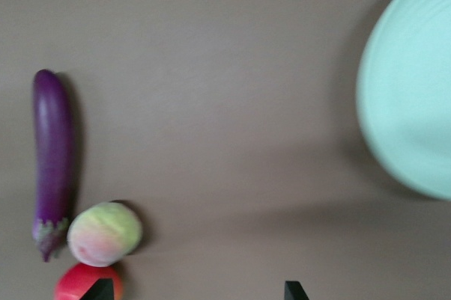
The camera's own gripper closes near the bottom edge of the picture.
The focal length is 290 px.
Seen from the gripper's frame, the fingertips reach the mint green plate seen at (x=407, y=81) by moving 19.2cm to the right, 14.1cm up and 12.7cm forward.
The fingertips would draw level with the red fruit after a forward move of 18.4cm.
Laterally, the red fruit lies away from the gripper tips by 16.1cm to the left.
